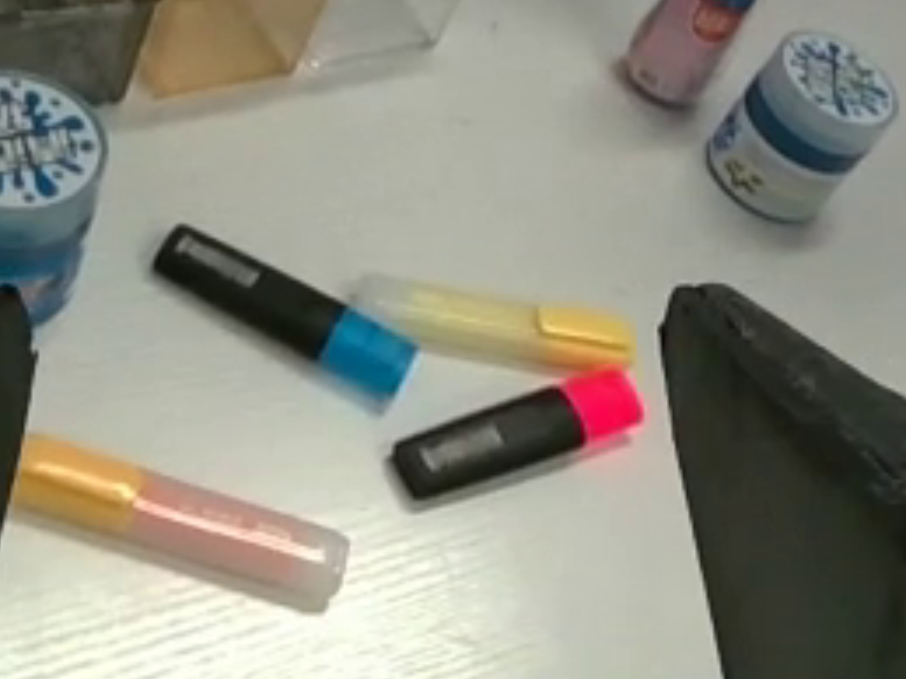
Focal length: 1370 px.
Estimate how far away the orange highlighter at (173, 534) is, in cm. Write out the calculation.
Physical size ≈ 2.8 cm
Edges: (163, 566), (191, 483)
Apparent size = √((191 - 163)² + (566 - 483)²) = 88 px
Depth = focal length × physical size / apparent size = 1370 × 2.8 / 88 = 43.6 cm
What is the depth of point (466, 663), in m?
0.456
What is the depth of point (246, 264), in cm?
51.9
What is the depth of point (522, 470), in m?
0.515
